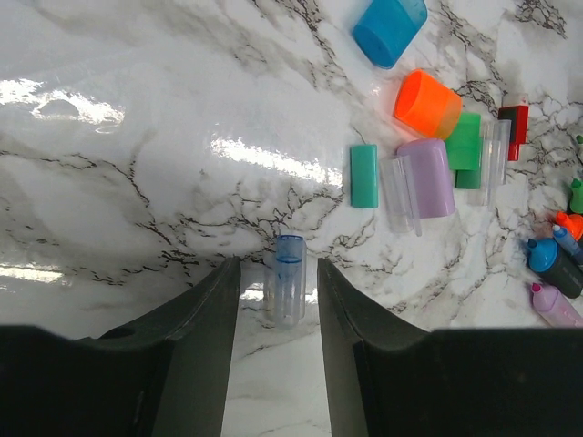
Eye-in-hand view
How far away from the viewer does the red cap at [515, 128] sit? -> 21.6cm or so.
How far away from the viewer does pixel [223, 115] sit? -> 14.1cm or so.
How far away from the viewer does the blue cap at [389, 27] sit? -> 15.6cm or so.
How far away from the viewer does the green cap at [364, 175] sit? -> 17.0cm or so.
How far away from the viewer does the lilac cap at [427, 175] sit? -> 17.7cm or so.
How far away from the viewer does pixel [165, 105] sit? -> 13.0cm or so.
